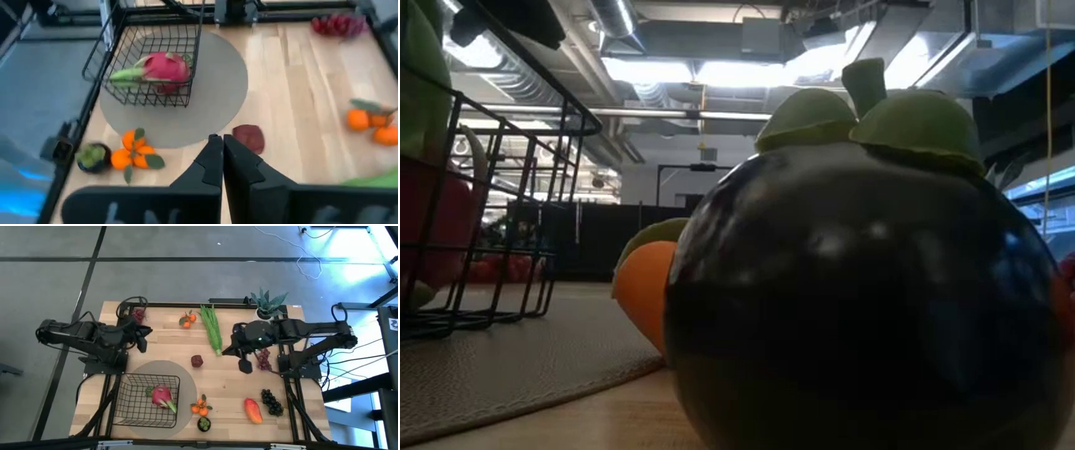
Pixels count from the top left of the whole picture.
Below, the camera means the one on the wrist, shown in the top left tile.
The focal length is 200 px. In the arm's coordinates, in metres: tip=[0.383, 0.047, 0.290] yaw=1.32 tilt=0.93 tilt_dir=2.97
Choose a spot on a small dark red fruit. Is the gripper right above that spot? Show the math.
Small dark red fruit: at (248, 137)
Spot straight below the gripper: (222, 211)
Error right in the image ≈ 0.053 m
Error up in the image ≈ 0.108 m
Image right, in the arm's axes = (cos(yaw), sin(yaw)) = (cos(1.32), sin(1.32)) = (0.248, 0.969)
Image up, in the arm's axes = (-sin(yaw), cos(yaw)) = (-0.969, 0.248)
Move = error right × image right + error up × image up = 0.053 × (0.248, 0.969) + 0.108 × (-0.969, 0.248) = (-0.092, 0.078) m
Goal = tip + move = (0.383, 0.047) + (-0.092, 0.078) = (0.291, 0.125) m
Distance to move = √((-0.092)² + 0.078²) = 0.121 m
Lined up (within 0.02 m)? 0.121 ≥ 0.02, so no
